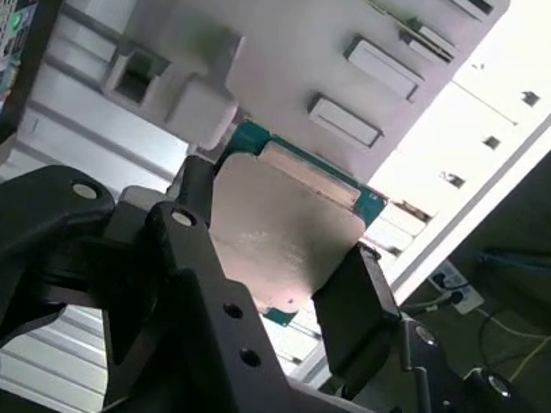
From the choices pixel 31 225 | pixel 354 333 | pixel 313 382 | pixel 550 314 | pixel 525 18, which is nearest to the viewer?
pixel 31 225

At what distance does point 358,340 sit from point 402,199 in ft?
1.12

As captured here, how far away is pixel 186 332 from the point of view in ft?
0.27

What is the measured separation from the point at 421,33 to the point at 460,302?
127.0 centimetres

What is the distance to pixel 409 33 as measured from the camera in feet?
1.21

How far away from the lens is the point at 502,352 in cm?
162.2

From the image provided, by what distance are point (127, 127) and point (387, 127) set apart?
0.662 ft

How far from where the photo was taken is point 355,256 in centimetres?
14.6

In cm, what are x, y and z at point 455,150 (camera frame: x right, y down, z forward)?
(14.1, -4.3, 43.6)

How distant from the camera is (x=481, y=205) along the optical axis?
458mm

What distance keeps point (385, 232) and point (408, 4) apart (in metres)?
0.18

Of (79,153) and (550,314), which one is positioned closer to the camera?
(79,153)

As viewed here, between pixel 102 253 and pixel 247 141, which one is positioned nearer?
pixel 102 253

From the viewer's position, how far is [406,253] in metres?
0.48

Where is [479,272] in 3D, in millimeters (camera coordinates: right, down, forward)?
(544, 179, 1454)

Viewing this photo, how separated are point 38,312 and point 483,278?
4.933 feet

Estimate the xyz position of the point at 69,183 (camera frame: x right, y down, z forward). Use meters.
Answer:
(-0.040, -0.004, 0.101)

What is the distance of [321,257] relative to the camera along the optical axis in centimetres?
14.8

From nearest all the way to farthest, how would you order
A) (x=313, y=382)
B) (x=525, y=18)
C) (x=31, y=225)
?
1. (x=31, y=225)
2. (x=525, y=18)
3. (x=313, y=382)

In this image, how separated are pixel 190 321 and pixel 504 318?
1.63 m

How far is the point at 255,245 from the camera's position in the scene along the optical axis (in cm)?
14.5

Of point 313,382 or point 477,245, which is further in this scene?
point 477,245

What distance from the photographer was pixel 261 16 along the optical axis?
0.38 m
